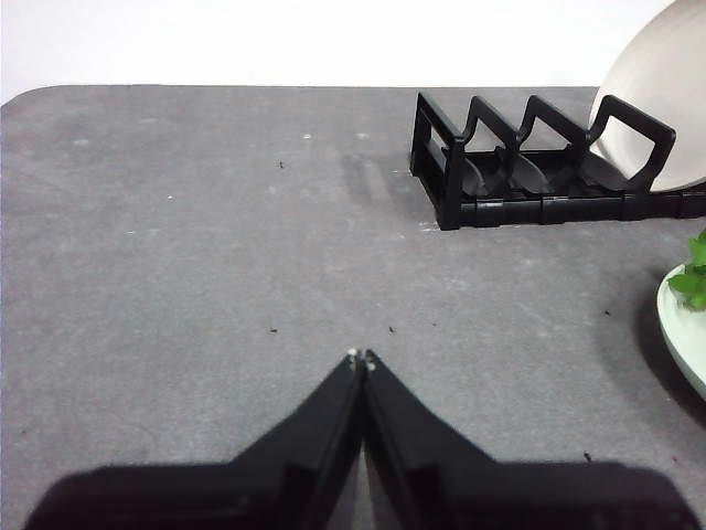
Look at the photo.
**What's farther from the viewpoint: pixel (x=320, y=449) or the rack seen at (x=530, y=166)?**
The rack seen at (x=530, y=166)

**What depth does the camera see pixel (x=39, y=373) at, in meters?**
0.269 meters

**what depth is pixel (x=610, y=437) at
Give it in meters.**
0.253 meters

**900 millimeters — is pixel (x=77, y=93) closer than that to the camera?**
Yes

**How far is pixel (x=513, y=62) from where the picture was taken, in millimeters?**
749 millimeters

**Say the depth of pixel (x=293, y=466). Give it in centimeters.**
6.1 centimeters

